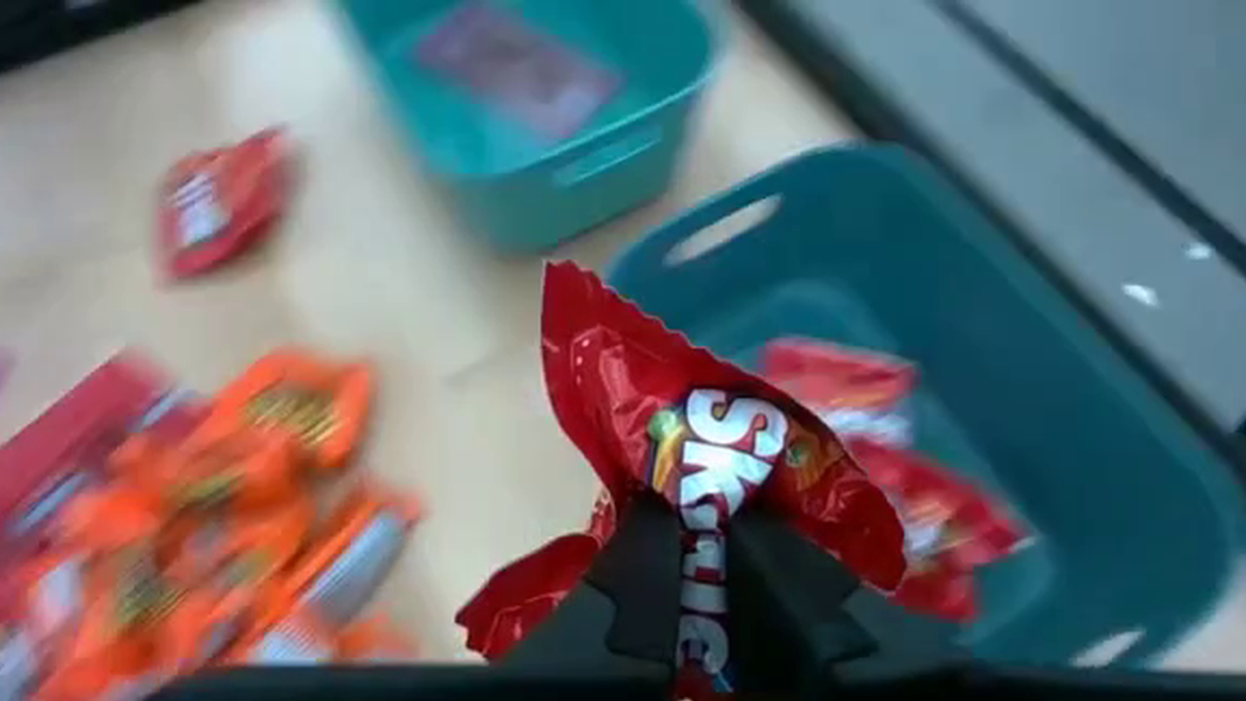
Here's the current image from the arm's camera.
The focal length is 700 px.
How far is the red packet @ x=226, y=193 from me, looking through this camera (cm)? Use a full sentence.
The red packet @ x=226, y=193 appears at a camera distance of 34.9 cm.
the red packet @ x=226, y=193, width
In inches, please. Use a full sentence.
A grasp on the red packet @ x=226, y=193 requires a jaw opening of about 2.6 in.
